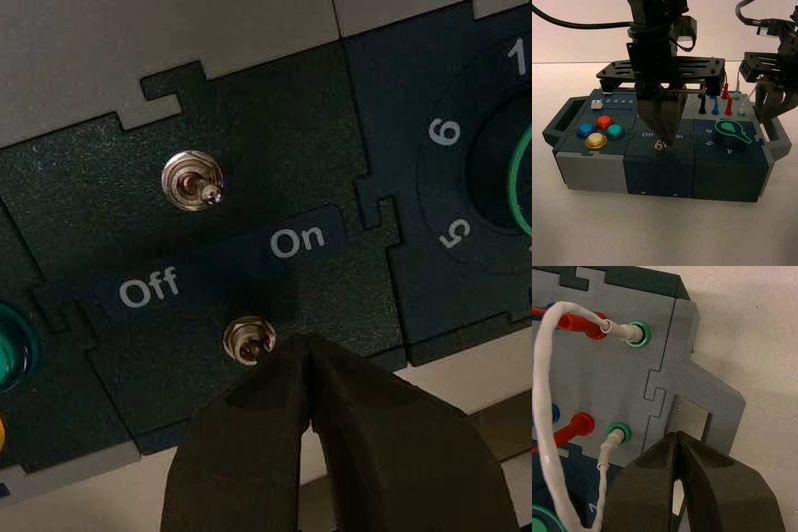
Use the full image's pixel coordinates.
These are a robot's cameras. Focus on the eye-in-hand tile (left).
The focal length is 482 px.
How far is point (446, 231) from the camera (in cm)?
15.2
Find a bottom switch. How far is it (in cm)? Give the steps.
Pixel: (250, 339)
Edges: (233, 358), (265, 319)
Span in the image = √((265 − 233)² + (358 − 319)²) = 50 px
Actual span ≈ 1.6 cm
Depth = focal length × actual span ÷ span in the image = 482 × 1.6 ÷ 50 = 15.4 cm
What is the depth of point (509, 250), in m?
0.16
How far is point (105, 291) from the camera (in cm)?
14.2
